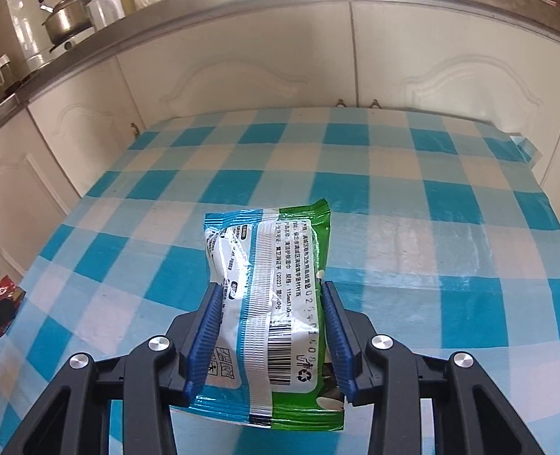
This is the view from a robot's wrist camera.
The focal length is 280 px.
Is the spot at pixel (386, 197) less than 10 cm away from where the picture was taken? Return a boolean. false
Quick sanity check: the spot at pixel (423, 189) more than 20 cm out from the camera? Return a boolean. true
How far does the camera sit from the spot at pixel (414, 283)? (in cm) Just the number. 18.0
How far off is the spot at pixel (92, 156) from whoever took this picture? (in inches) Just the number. 23.0
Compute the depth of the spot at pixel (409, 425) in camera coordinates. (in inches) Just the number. 1.8
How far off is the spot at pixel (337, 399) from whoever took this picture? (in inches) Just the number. 3.8
